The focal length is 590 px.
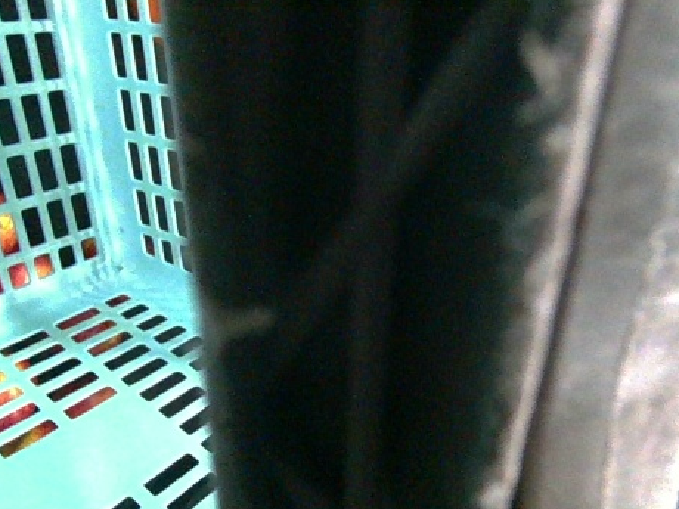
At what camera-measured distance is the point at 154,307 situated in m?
0.338

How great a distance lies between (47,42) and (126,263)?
0.125m

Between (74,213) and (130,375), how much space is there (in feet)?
0.331

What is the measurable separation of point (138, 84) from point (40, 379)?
0.156m

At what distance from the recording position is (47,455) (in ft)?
0.811

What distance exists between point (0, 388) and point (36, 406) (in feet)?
0.078

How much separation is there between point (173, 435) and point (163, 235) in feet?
0.405

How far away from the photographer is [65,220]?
326mm

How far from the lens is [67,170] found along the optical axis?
322 millimetres

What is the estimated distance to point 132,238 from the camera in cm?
34.8

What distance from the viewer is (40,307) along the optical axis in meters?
0.323

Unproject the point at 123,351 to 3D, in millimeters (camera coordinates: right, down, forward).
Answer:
(-112, 51, 306)

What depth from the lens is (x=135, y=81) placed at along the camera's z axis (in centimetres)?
31.2

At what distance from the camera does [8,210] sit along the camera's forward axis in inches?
11.78

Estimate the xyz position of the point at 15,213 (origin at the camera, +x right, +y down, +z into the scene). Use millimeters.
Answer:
(-164, -21, 303)

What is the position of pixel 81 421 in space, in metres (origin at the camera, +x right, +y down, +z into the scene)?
(-0.116, 0.075, 0.264)

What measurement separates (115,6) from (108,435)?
0.207 meters

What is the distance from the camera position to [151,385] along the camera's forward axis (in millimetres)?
285
